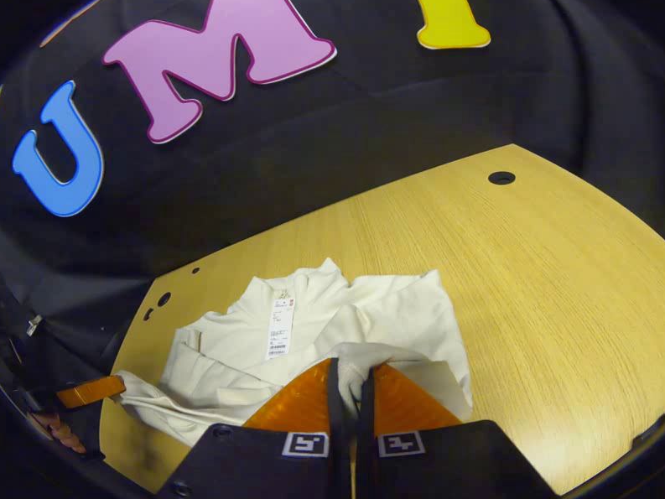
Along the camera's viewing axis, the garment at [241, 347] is 0.37 m out.
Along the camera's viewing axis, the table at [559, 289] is 0.23 m out.
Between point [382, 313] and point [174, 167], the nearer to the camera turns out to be point [382, 313].
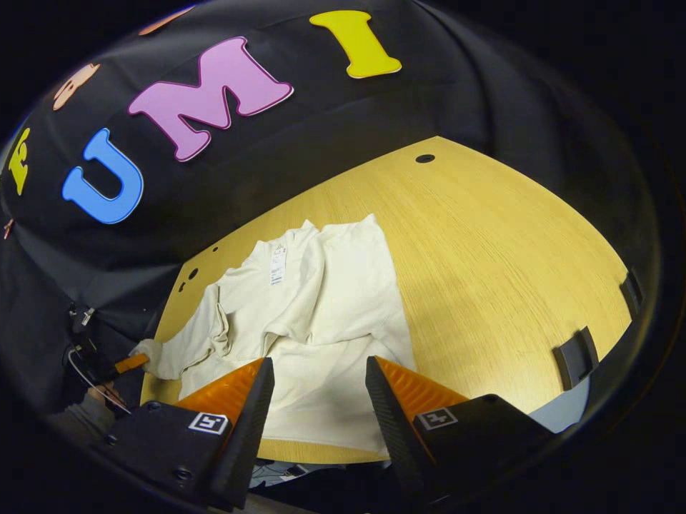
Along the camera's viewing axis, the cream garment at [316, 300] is 0.35 m out.
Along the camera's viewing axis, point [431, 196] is 0.44 m out.
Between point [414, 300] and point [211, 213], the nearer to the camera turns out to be point [414, 300].
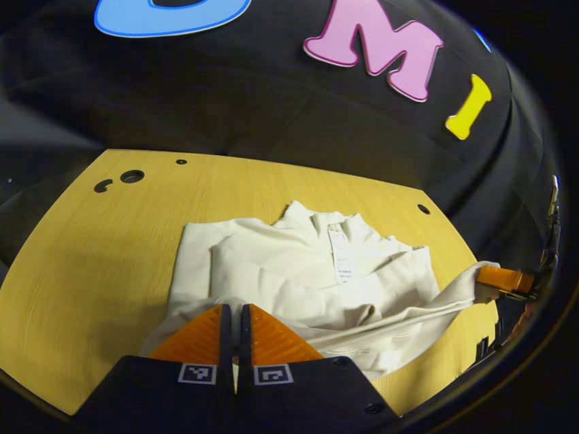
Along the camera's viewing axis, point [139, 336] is 0.17 m out.
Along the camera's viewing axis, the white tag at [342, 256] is 0.38 m out.
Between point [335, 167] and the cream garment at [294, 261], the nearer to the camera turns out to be the cream garment at [294, 261].
